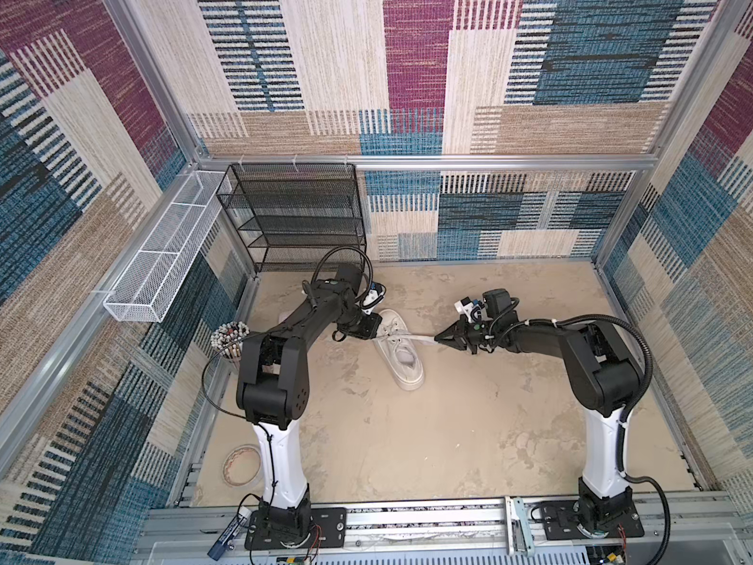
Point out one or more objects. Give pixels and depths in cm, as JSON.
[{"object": "white wire mesh tray", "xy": [159, 268], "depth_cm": 75.0}, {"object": "black mesh shelf rack", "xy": [290, 218], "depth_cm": 111.9}, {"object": "aluminium base rail", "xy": [488, 537], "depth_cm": 74.0}, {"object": "clear tape roll", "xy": [243, 462], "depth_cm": 83.1}]
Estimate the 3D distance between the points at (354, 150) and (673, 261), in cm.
86.5
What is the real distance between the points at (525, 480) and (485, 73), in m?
0.91
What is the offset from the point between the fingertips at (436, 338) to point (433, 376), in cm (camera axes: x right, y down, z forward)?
-0.6, 10.2, -0.1
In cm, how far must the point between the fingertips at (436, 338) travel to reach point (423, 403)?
17.1
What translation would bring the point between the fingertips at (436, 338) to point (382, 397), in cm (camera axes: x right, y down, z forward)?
-14.2, 14.9, -3.1
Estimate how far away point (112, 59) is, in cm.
69.9
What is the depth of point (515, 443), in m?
0.86
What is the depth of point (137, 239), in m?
0.74
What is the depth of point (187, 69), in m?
0.79
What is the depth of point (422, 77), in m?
0.81
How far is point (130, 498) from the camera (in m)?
0.73
